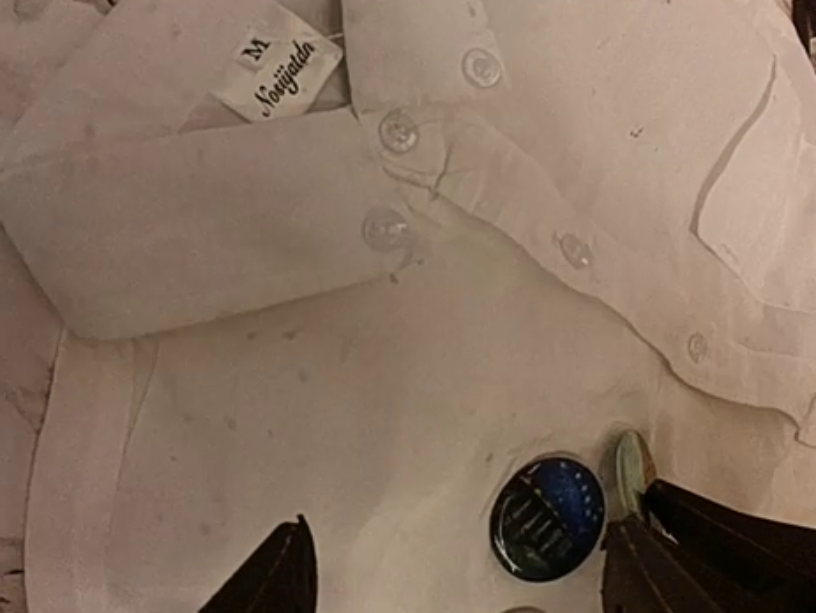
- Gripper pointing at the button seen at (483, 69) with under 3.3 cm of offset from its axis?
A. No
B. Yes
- A
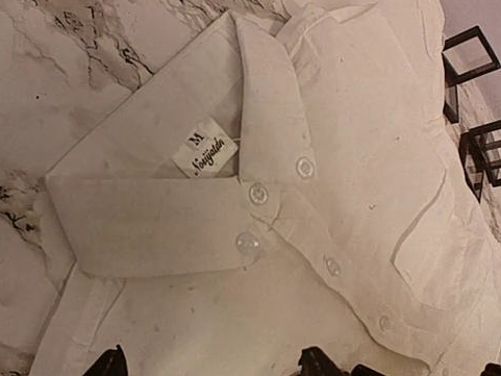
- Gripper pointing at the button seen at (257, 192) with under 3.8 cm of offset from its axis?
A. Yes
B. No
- A
